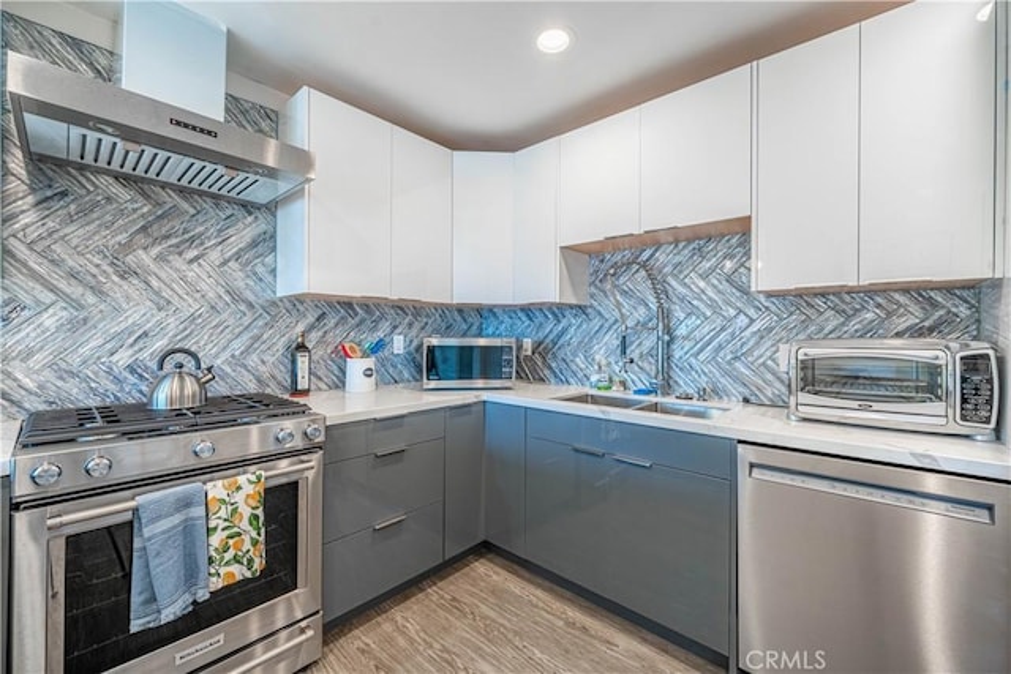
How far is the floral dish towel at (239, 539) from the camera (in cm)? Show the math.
Opposite edges: (233, 476), (238, 582)
Physical span ≈ 32.9 cm
Span in pixels = √((238 - 233)² + (582 - 476)²) = 106 px
Focal length ≈ 440 px
Distance = focal length × physical span / span in pixels = 440 × 32.9 / 106 = 136.6 cm
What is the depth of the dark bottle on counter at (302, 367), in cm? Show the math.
Opposite edges: (300, 331), (300, 397)
Physical span ≈ 33.2 cm
Span in pixels = 397 - 331 = 66 px
Distance = focal length × physical span / span in pixels = 440 × 33.2 / 66 = 221.3 cm
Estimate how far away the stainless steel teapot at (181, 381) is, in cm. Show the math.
Opposite edges: (154, 379), (215, 379)
Physical span ≈ 22.0 cm
Span in pixels = 215 - 154 = 61 px
Distance = focal length × physical span / span in pixels = 440 × 22.0 / 61 = 158.7 cm
